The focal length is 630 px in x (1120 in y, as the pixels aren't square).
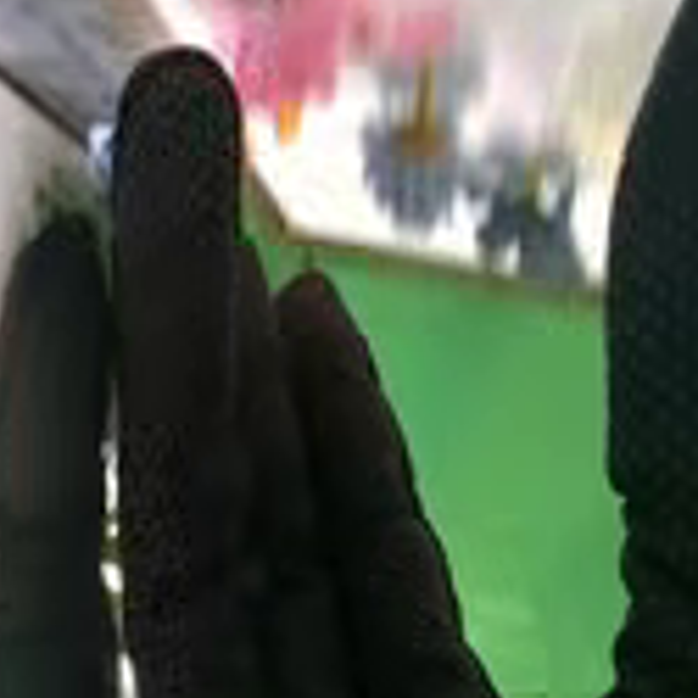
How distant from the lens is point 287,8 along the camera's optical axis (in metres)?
0.170

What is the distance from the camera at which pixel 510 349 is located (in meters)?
1.183

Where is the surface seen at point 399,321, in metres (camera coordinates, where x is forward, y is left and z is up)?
(1.232, -0.093, 0.028)

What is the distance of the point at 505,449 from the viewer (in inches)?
46.47

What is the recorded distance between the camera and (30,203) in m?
2.775

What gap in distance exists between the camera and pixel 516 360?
1.179 metres

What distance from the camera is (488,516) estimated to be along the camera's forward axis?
1.184 meters

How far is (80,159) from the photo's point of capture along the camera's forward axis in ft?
9.490

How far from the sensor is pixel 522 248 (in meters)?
0.237

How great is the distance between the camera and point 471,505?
1.191 m
